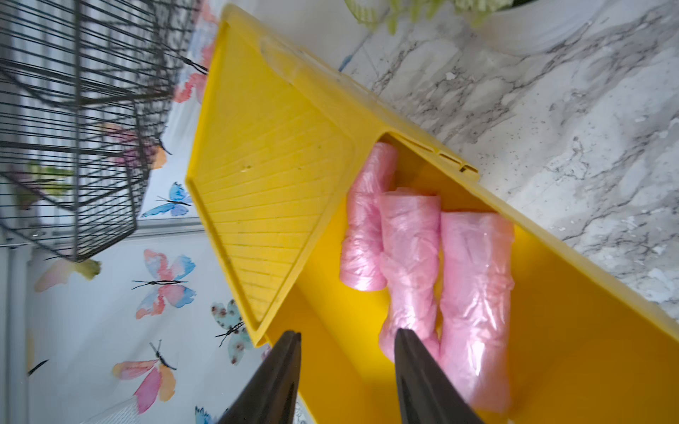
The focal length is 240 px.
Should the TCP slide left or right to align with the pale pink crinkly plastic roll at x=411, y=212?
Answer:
right
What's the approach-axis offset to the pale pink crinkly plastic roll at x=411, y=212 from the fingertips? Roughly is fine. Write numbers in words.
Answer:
sixty-two millimetres
